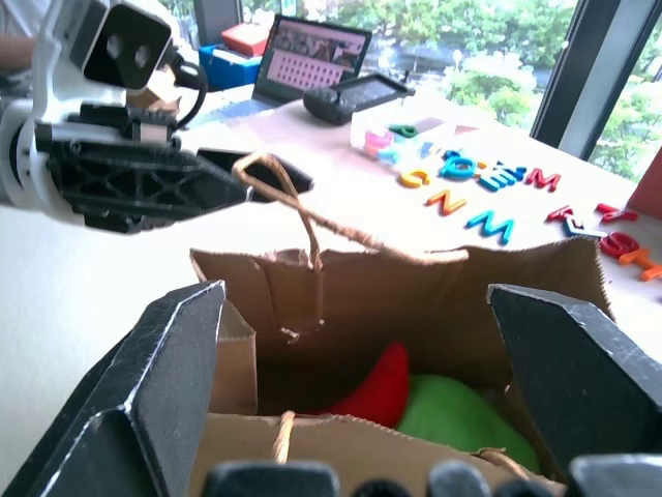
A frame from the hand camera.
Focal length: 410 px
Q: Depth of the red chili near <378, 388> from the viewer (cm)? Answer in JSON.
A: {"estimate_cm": 22.8}
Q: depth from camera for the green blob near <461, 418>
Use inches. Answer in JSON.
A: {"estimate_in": 9.1}
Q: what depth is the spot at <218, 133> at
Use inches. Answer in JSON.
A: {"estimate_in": 24.0}
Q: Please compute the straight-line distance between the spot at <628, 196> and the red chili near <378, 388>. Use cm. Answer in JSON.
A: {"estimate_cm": 47.5}
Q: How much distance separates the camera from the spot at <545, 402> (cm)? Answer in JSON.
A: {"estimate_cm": 8.1}
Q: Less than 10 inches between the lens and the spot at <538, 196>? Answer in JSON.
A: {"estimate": false}
